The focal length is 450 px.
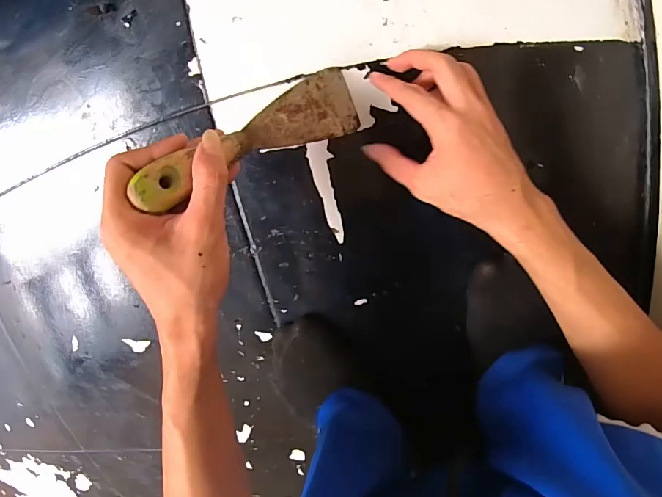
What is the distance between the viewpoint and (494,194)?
0.977 ft

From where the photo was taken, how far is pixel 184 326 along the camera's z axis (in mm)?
263

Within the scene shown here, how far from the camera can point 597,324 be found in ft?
0.932

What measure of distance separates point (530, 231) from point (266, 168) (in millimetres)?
230

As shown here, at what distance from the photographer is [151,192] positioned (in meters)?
0.247

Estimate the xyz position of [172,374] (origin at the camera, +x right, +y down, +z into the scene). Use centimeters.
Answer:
(-10.4, 7.8, 27.0)

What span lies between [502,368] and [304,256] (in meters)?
0.215

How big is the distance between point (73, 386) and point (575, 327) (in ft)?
2.007

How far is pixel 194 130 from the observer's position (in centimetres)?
38.7

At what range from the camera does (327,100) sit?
1.149 ft

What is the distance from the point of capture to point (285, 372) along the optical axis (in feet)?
1.494

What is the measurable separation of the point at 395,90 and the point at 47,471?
0.854 meters

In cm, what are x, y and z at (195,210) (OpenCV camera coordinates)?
(-7.9, -2.3, 25.3)

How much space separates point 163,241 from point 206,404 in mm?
112

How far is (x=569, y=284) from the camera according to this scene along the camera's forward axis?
290 mm

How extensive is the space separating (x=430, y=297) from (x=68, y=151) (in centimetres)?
40.1

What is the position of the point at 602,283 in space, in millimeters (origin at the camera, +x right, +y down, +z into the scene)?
(201, 21, 290)

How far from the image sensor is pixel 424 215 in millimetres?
400
